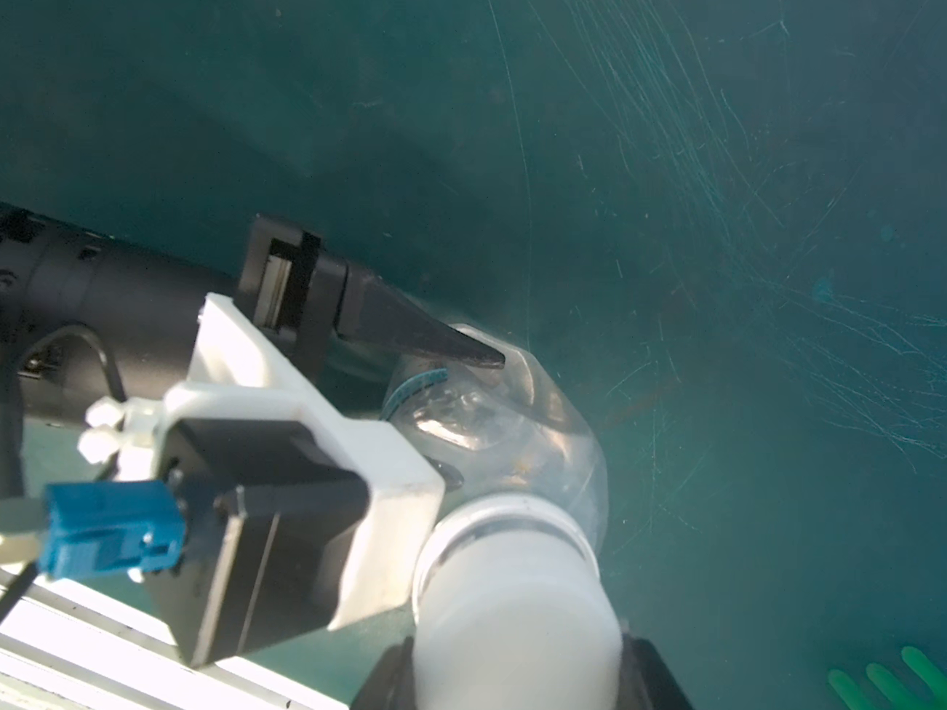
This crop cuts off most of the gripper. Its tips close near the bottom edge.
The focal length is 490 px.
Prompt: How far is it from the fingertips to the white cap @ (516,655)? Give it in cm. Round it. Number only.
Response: 1

